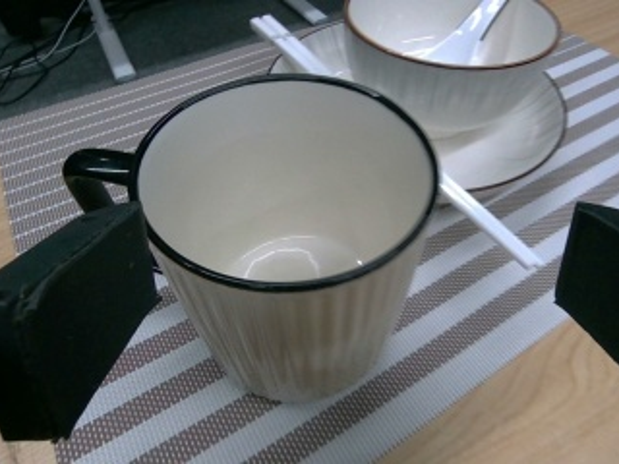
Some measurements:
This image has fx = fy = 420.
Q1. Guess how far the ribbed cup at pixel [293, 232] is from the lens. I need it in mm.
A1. 201 millimeters

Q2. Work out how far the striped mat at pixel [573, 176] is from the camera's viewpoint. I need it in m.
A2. 0.249 meters

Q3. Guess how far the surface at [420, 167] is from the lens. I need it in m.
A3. 0.127 meters

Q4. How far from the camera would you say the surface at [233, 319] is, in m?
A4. 0.112 meters

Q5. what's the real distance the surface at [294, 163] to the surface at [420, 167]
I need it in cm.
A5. 6.2 centimeters

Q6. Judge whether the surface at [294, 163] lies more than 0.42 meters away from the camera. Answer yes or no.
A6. no

